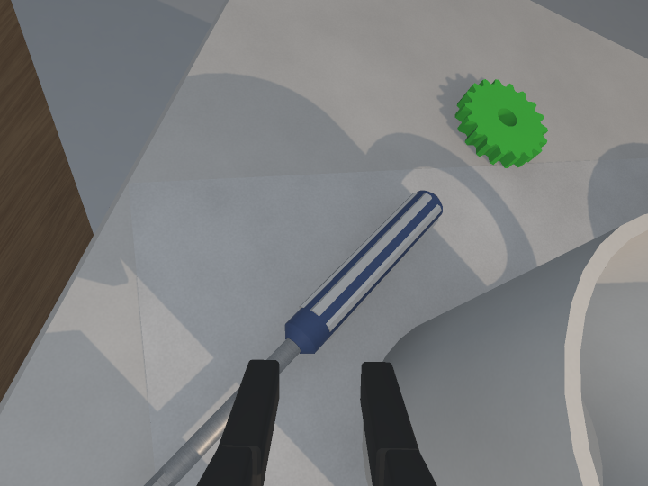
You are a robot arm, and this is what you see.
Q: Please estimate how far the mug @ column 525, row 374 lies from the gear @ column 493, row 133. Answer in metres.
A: 0.145 meters
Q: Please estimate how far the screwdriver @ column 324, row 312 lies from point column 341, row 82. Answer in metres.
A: 0.107 meters
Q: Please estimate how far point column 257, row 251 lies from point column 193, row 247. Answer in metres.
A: 0.021 meters
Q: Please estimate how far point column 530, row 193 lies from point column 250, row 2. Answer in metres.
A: 0.148 meters
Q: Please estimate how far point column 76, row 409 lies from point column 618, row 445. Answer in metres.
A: 0.169 meters
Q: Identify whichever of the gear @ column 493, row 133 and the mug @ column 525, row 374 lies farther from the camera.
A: the gear
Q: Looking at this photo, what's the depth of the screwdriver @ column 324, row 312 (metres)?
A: 0.143 meters
